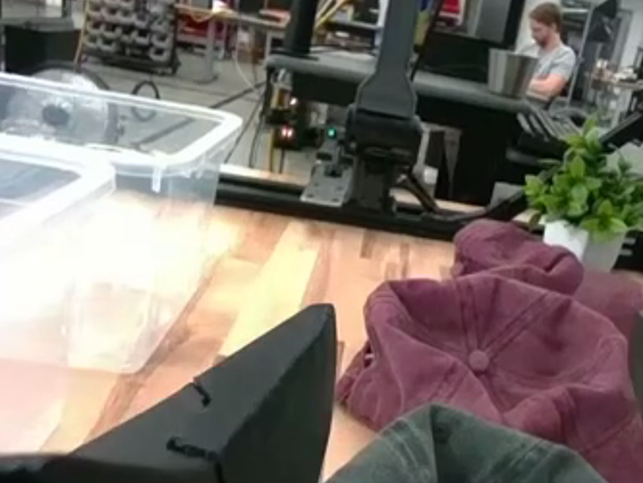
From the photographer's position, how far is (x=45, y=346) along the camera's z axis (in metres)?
0.348

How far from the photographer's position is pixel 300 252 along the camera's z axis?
61.7cm

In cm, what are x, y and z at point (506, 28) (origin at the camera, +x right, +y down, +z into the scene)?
(36.1, -41.7, 116.7)

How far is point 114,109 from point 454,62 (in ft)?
2.621

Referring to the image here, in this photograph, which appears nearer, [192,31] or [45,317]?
[45,317]

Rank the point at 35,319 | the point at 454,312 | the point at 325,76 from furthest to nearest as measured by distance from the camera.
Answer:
the point at 325,76
the point at 454,312
the point at 35,319

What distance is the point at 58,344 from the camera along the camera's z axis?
36.3 centimetres

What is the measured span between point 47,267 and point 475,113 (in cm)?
76.2

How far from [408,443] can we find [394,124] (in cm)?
49.8

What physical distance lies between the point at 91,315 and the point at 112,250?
0.045m

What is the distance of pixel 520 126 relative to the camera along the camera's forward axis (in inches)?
37.05

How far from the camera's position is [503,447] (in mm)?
292

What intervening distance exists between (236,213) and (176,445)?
0.627 m

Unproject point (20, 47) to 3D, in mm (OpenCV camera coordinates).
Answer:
(-1501, -991, 3453)

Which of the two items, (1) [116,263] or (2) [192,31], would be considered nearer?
(1) [116,263]

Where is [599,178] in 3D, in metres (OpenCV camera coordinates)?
(0.290, -0.066, 0.613)

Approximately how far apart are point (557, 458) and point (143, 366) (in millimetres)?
266

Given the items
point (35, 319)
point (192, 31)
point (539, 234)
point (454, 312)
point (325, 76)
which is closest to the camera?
point (35, 319)

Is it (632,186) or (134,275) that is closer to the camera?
(134,275)

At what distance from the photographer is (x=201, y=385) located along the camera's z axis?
0.258ft

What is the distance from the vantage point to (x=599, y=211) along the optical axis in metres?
0.589

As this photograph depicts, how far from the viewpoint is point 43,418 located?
1.189 ft

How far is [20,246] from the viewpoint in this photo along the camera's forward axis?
0.280 meters
